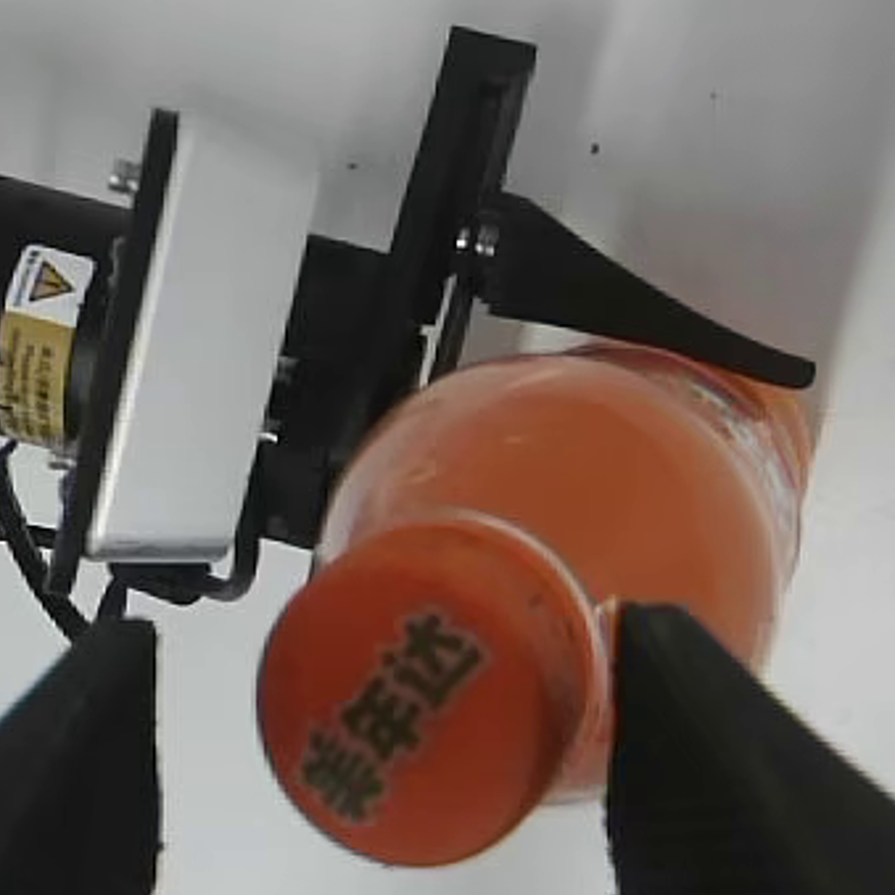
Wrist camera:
Is the robot's tool lined up with the label near <51, 278>, allowing 2 in of error? Reply YES or NO.
Answer: NO
if the hand moves 5.9 in straight ahead, does it still fall short of the label near <51, 278>
Reply YES or NO.
Answer: YES
